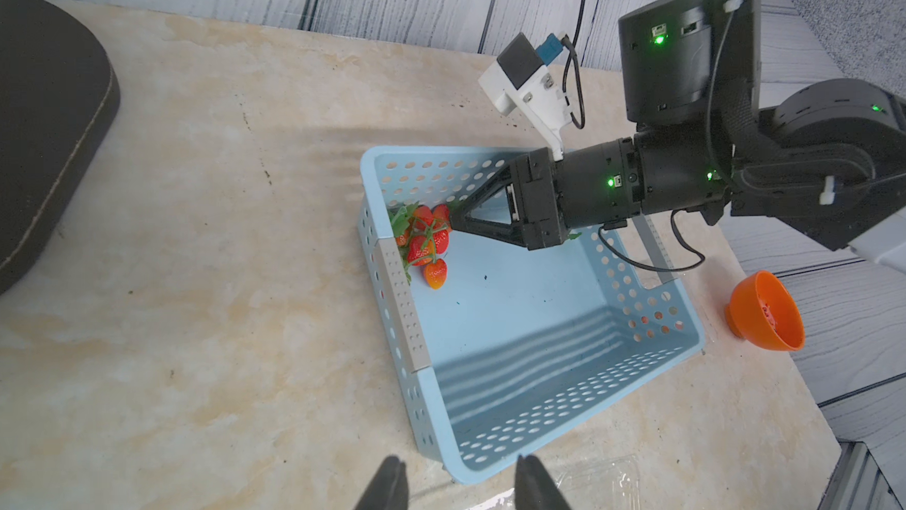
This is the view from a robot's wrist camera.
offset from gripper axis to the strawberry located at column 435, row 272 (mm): 11 to the left / 51 down
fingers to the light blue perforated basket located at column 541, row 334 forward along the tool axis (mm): 216
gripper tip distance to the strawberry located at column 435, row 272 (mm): 205
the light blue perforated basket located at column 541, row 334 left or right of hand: right
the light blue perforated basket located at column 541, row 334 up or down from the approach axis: down
